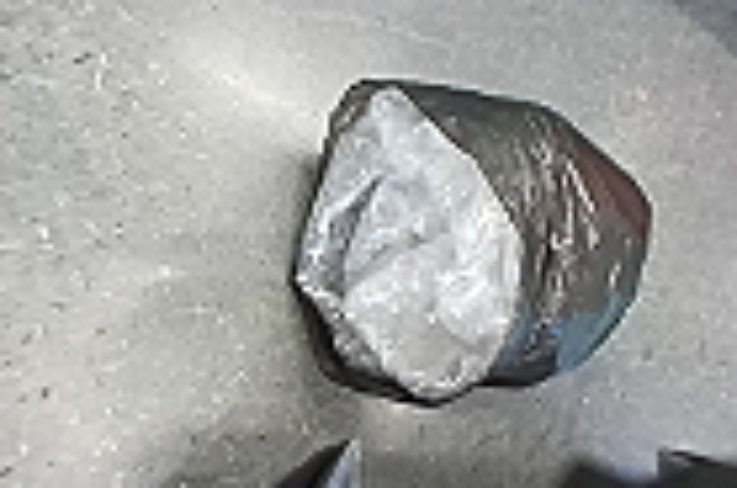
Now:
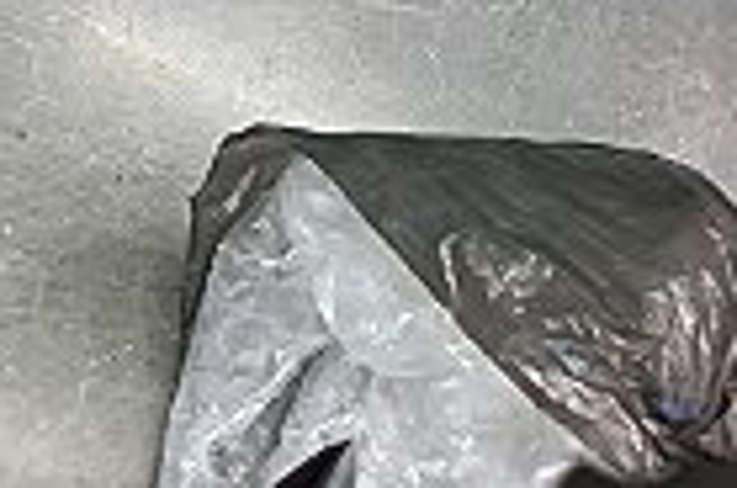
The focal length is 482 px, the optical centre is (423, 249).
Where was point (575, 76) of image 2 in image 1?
[540, 84]
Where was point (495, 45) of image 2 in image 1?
[487, 63]
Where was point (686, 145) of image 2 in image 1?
[622, 134]
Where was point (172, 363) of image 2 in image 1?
[307, 205]
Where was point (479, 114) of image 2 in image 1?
hidden
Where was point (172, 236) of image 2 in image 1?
[312, 145]
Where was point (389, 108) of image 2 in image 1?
hidden
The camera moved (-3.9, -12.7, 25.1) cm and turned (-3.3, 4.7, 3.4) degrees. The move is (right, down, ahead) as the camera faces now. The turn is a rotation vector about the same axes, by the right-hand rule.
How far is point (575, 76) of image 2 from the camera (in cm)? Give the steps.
Same point in image 1: (540, 84)
Lens distortion: small
Corrected for the turn = (540, 84) rotated by (3.3, -4.7, -3.4) degrees = (490, 50)
Parallax in x = 490 − 575 = -85 px
Pixels from centre = 490 − 423 = 67 px
Depth = (focal length × move right − pixels from centre × move ahead) / parallax = (482 × (-3.9) − 67 × 25.1) / (-85) = (-1879.8 − 1681.7) / (-85) = -3561.5 / (-85) = 41.9 cm
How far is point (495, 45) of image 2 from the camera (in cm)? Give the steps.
Same point in image 1: (487, 63)
Lens distortion: small
Corrected for the turn = (487, 63) rotated by (3.3, -4.7, -3.4) degrees = (436, 29)
Parallax in x = 436 − 495 = -59 px
Pixels from centre = 436 − 423 = 13 px
Depth = (focal length × move right − pixels from centre × move ahead) / parallax = (482 × (-3.9) − 13 × 25.1) / (-59) = (-1879.8 − 326.3) / (-59) = -2206.1 / (-59) = 37.4 cm
